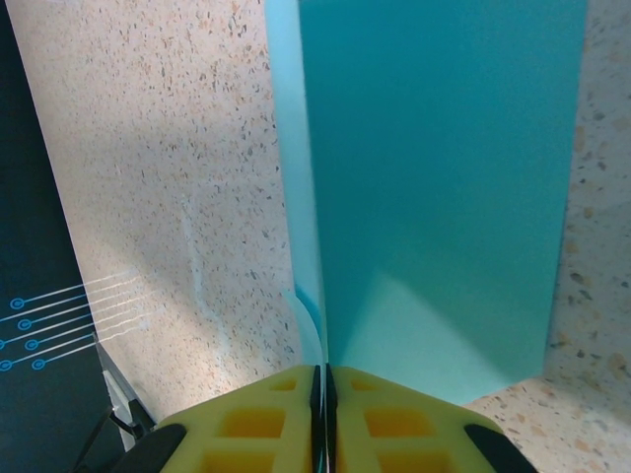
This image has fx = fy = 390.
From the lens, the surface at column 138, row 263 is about 333 millimetres away.
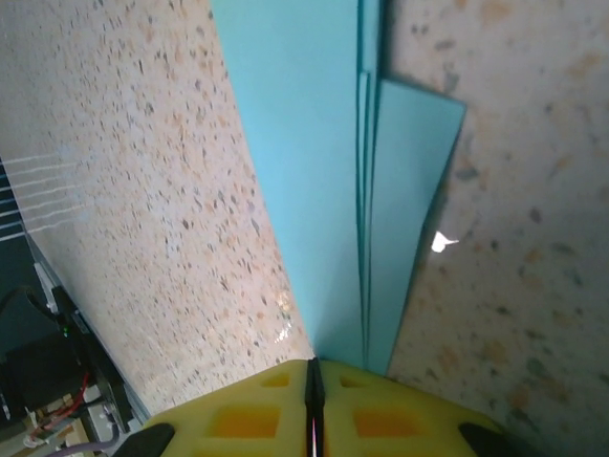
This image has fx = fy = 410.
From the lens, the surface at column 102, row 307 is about 306 millimetres away.
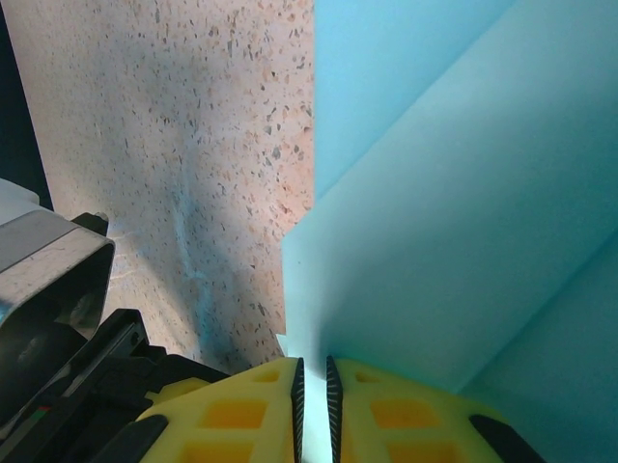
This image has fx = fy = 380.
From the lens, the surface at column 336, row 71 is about 84 millimetres away.
